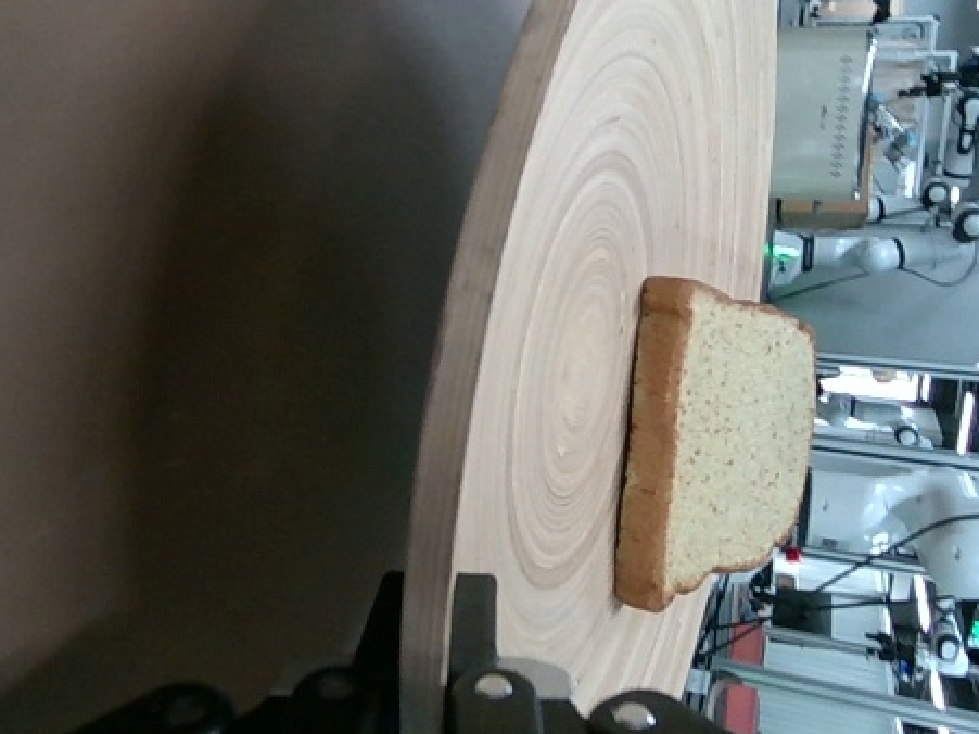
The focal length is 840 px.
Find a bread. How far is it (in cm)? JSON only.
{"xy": [721, 426], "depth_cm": 30.6}
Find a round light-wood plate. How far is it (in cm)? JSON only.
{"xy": [624, 174], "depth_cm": 24.0}
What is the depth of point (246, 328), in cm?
17.3
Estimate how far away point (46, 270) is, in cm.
12.5
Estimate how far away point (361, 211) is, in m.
0.215
